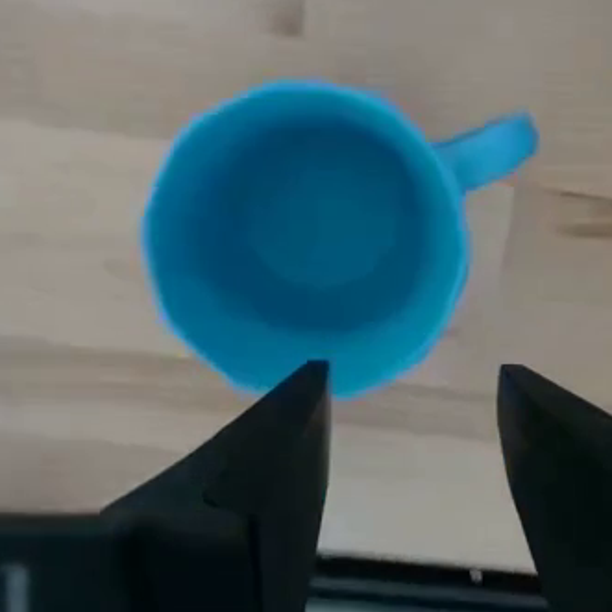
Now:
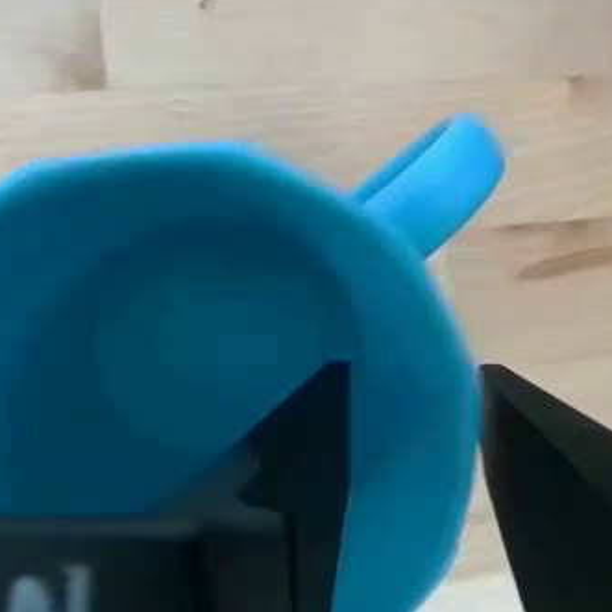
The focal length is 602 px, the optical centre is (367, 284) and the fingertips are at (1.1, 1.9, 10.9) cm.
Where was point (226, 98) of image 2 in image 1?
[382, 57]
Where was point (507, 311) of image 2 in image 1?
[546, 254]
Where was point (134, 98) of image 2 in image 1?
[320, 46]
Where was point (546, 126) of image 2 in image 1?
out of view
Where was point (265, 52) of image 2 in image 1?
[413, 28]
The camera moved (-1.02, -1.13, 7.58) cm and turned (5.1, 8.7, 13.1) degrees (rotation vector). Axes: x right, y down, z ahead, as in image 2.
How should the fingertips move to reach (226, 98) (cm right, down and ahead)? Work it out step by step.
In image 1: (382, 57)
Lens distortion: small
With the camera's turn undone = (382, 57) rotated by (-5.1, -8.7, -13.1) degrees = (247, 126)
Disparity in y = 126 - 98 = 28 px
Pixels from centre = 126 - 284 = -158 px
Depth = (focal length × move down - pixels from centre × move ahead) / disparity = (602 × (-1.13) - (-158) × 7.58) / 28 = (-680.26 - (-1197.64)) / 28 = 517.38 / 28 = 18.5 cm
Right of the camera = (x - centre x) × depth / focal length = (226 - 367) × 18.5 / 602 = -4.3 cm
Down from the camera = (y - centre y) × depth / focal length = (98 - 284) × 18.5 / 602 = -5.7 cm
From the fingertips = (right, down, depth) - fingertips = (-4.3, -5.7, 18.5) - (1.1, 1.9, 10.9) = (-5.4, -7.6, 7.6) cm
If I closed now, would that point be between the fingertips? no
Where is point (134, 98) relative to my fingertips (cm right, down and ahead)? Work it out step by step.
In image 1: (320, 46)
Lens distortion: small
With the camera's turn undone = (320, 46) rotated by (-5.1, -8.7, -13.1) degrees = (182, 127)
Disparity in x = 182 - 134 = 48 px
Pixels from centre = 182 - 367 = -185 px
Depth = (focal length × move right - pixels from centre × move ahead) / disparity = (602 × (-1.02) - (-185) × 7.58) / 48 = (-614.04 - (-1402.3)) / 48 = 788.26 / 48 = 16.4 cm
Right of the camera = (x - centre x) × depth / focal length = (134 - 367) × 16.4 / 602 = -6.3 cm
Down from the camera = (y - centre y) × depth / focal length = (98 - 284) × 16.4 / 602 = -5.1 cm
From the fingertips = (right, down, depth) - fingertips = (-6.3, -5.1, 16.4) - (1.1, 1.9, 10.9) = (-7.4, -7.0, 5.5) cm
If I closed now, would that point be between the fingertips? no
